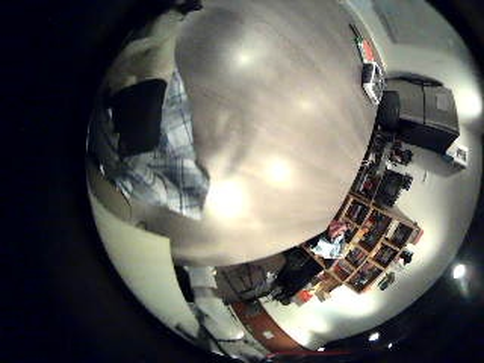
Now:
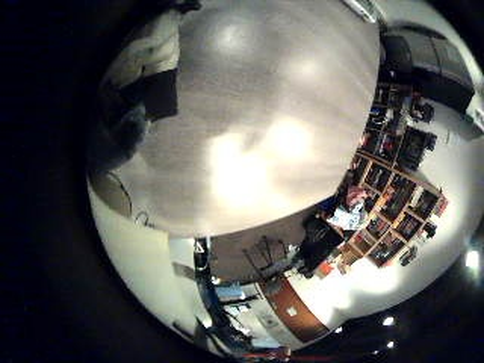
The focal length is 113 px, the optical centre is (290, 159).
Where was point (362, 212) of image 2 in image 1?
[342, 243]
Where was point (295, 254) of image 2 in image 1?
[273, 281]
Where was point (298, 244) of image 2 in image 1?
[277, 271]
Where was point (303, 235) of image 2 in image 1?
[282, 263]
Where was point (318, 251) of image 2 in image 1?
[296, 279]
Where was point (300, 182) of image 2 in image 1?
[309, 223]
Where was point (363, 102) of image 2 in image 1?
[354, 169]
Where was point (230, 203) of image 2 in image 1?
[270, 239]
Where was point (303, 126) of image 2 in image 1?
[319, 193]
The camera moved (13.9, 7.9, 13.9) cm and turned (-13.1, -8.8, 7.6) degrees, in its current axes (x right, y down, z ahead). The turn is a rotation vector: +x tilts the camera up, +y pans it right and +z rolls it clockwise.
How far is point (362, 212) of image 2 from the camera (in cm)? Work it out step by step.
Match in image 1: (342, 243)
Lens distortion: too large to triangulate
Depth by eye ≈ 112.9 cm
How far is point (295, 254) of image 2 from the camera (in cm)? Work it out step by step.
Match in image 1: (273, 281)
Lens distortion: too large to triangulate
Depth by eye ≈ 212.7 cm
